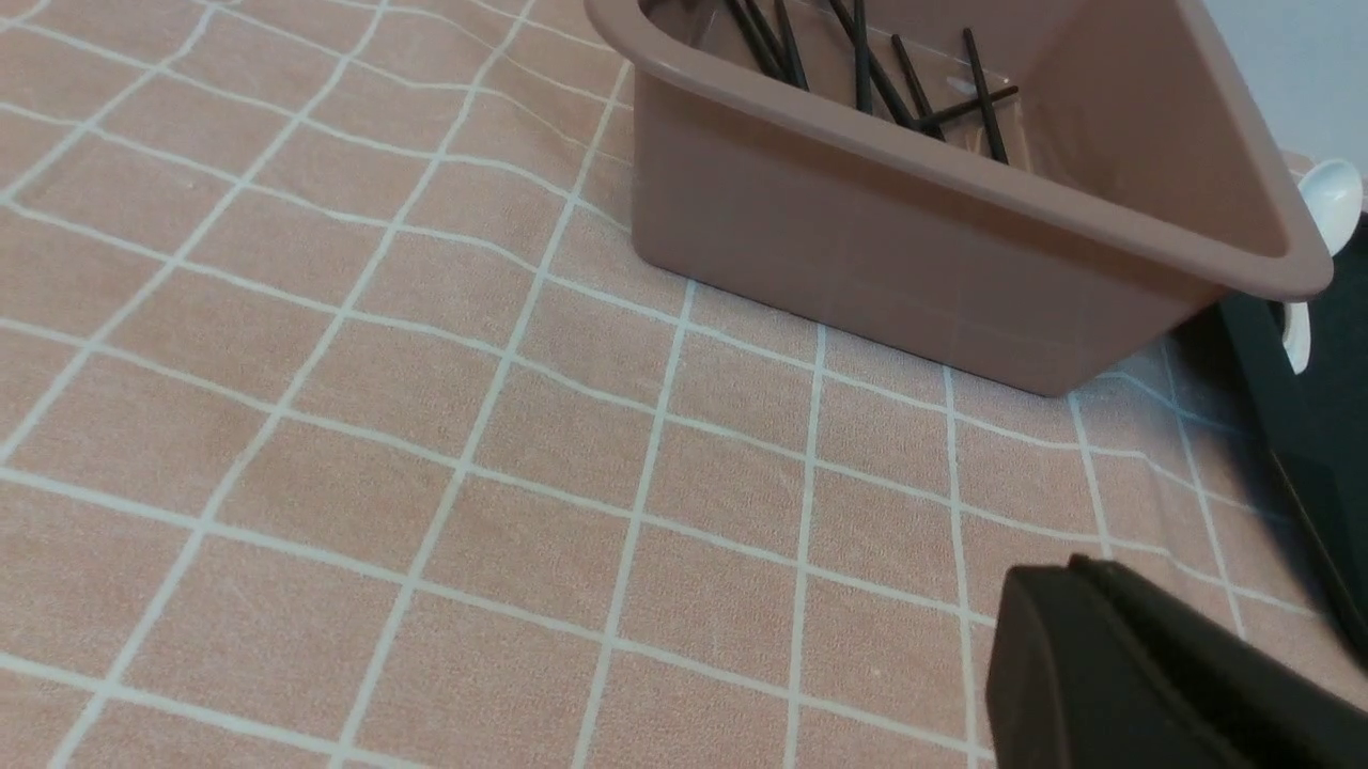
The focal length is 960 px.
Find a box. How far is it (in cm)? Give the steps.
Position in the image: (855, 256)
Opposite edges: (633, 198), (1304, 198)
Span in the image = 1304 - 633 = 671 px
Actual span ≈ 20.5 cm
Depth = focal length × actual span / span in the image = 960 × 20.5 / 671 = 29.3 cm
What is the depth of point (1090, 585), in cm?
10.7
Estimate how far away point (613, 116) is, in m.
0.371
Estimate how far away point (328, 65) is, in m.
0.342
